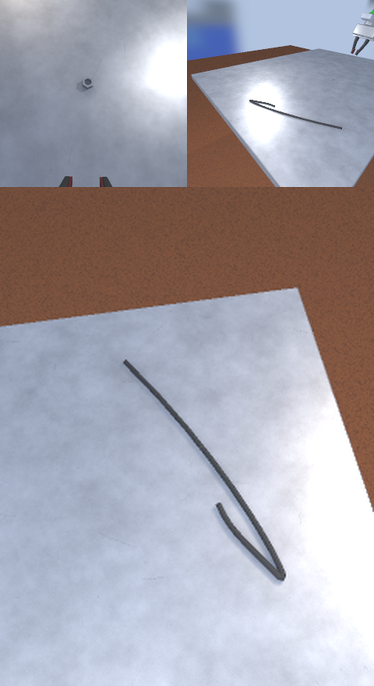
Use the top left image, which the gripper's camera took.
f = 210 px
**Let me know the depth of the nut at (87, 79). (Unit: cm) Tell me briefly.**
Along the camera's viewing axis, the nut at (87, 79) is 32.4 centimeters out.

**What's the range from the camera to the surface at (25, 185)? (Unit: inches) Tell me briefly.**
Relative to the camera, the surface at (25, 185) sits at a depth of 10.5 inches.

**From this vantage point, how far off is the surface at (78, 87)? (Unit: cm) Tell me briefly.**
Relative to the camera, the surface at (78, 87) sits at a depth of 32.2 centimeters.

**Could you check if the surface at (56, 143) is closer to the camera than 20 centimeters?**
No

